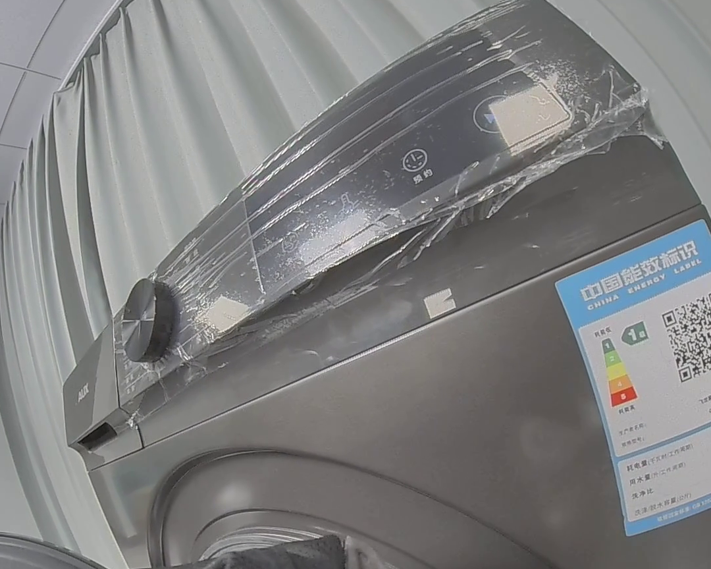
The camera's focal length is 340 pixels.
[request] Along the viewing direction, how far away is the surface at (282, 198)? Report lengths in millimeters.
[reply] I'd estimate 177 mm.
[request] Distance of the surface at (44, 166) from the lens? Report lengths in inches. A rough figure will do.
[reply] The surface at (44, 166) sits about 56 in away.
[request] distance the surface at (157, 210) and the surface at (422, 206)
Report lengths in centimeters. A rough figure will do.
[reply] I'd say 120 cm.
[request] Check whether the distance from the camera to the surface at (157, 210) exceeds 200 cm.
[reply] no
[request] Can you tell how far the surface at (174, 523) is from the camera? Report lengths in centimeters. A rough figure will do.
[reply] Somewhere near 24 cm.
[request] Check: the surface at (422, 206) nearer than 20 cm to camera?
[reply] yes
